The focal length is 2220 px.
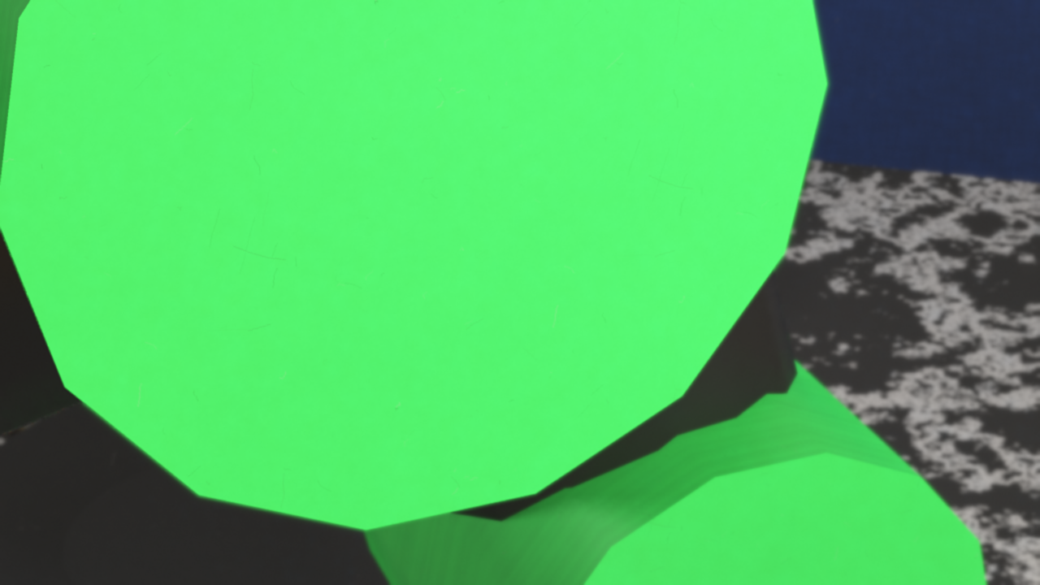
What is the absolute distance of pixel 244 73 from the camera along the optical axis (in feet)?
0.820

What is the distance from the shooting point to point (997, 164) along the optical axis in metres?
1.341

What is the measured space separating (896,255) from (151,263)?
2.497ft

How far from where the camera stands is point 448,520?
452 millimetres

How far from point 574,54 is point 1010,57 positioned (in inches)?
42.87

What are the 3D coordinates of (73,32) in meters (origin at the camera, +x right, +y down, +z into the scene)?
(-0.049, -0.028, 0.241)

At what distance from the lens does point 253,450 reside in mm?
270

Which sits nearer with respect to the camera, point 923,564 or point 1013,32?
point 923,564

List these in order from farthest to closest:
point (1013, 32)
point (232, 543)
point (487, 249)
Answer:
point (1013, 32) → point (232, 543) → point (487, 249)

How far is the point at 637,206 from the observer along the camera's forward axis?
0.276m

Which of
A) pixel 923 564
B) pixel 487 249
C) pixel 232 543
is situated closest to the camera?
pixel 487 249

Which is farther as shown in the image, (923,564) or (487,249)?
(923,564)

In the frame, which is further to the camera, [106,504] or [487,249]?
[106,504]

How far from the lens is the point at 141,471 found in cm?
82.8

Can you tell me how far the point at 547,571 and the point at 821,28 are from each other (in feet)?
3.163

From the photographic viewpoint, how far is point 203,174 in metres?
0.253

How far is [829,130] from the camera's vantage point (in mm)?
1368

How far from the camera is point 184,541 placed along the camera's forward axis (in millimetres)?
784

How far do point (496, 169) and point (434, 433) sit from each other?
0.036 metres

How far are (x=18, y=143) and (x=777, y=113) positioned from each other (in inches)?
3.71

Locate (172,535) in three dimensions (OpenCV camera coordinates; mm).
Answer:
(-123, 86, 787)

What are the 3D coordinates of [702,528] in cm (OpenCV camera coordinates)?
(3.4, 4.4, 41.2)

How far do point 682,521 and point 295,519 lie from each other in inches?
15.86
